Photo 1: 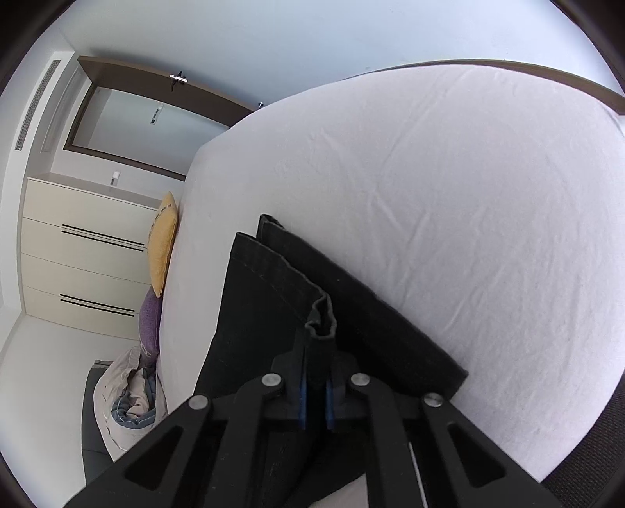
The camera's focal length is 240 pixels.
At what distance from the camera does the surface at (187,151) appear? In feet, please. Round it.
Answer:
10 feet.
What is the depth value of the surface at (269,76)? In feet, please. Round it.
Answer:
5 feet.
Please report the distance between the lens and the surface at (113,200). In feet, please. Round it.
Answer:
6 feet.
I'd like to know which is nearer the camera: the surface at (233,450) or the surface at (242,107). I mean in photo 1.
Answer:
The surface at (233,450).
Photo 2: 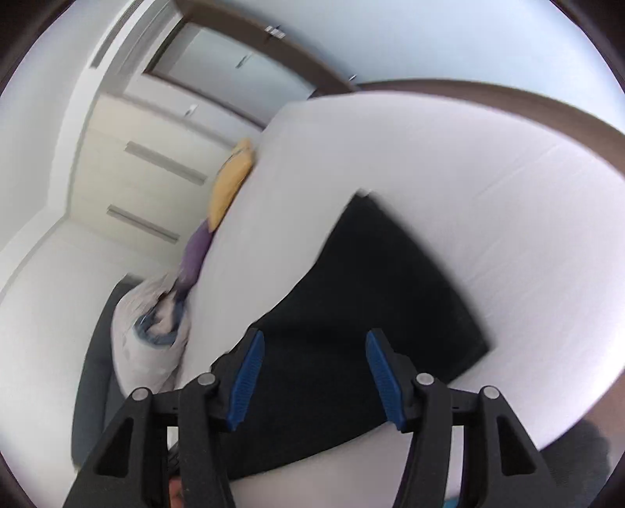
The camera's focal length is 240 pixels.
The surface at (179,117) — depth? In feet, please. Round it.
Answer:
8 feet.
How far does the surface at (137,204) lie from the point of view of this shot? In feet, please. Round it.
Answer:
8 feet.
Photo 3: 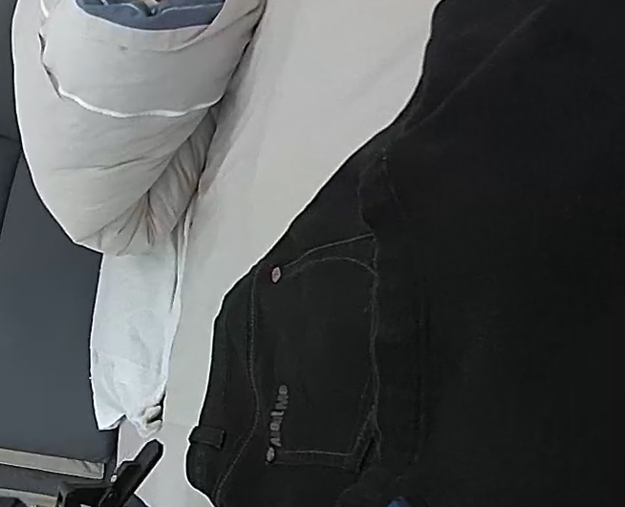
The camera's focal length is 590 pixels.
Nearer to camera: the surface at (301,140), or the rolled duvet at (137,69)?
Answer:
The surface at (301,140).
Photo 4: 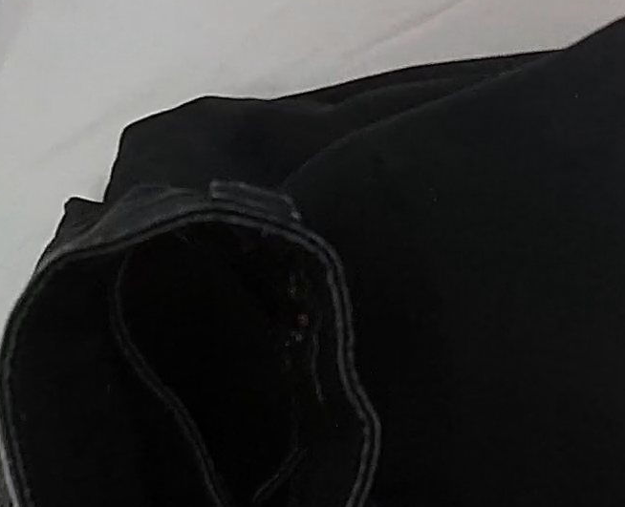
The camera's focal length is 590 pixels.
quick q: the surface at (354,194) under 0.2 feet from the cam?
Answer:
No.
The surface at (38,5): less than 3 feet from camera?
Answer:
Yes.
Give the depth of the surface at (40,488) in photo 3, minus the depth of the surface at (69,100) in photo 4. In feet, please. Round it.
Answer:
3 feet.
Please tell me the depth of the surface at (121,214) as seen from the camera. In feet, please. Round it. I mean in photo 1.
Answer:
6 feet.
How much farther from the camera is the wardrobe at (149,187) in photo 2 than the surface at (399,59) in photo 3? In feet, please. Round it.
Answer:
6 feet.
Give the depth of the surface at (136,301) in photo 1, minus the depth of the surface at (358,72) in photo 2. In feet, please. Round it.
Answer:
2 feet.
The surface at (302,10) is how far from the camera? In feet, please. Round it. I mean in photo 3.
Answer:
2 feet.
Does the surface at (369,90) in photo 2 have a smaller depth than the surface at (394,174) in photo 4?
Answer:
No.
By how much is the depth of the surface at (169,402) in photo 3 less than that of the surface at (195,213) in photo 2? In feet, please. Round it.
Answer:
6 feet.
